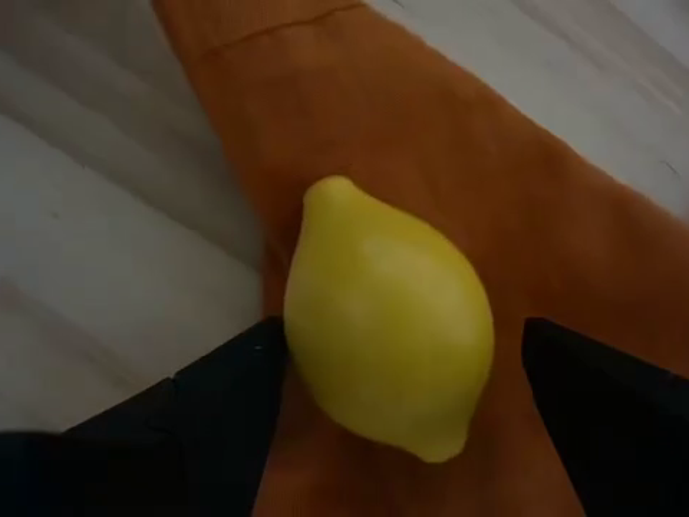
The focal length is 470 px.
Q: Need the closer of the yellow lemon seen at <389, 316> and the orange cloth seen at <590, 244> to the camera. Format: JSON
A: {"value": "yellow lemon"}
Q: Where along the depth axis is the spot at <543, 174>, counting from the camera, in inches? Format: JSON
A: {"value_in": 4.4}
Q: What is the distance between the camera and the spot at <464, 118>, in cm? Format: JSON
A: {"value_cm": 11.0}
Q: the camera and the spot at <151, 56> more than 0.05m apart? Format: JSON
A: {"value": true}
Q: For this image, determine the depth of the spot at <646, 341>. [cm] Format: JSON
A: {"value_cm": 10.4}
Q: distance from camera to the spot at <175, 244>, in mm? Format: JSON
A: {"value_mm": 117}
